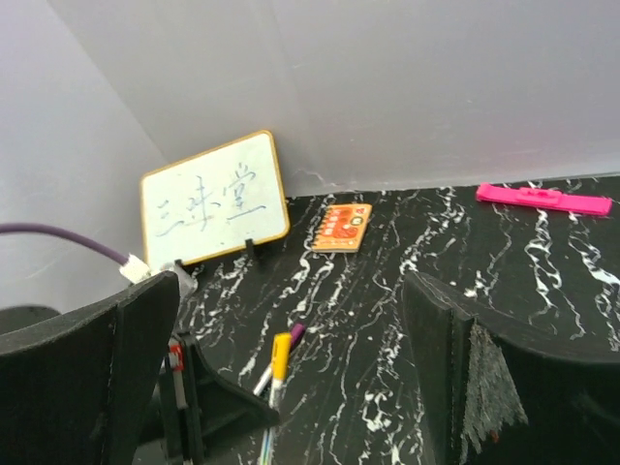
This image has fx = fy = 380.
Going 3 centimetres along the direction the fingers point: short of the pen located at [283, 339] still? yes
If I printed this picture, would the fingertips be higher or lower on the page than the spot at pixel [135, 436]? higher
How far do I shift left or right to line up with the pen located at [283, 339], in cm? 1.6 left
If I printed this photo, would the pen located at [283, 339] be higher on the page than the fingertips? no
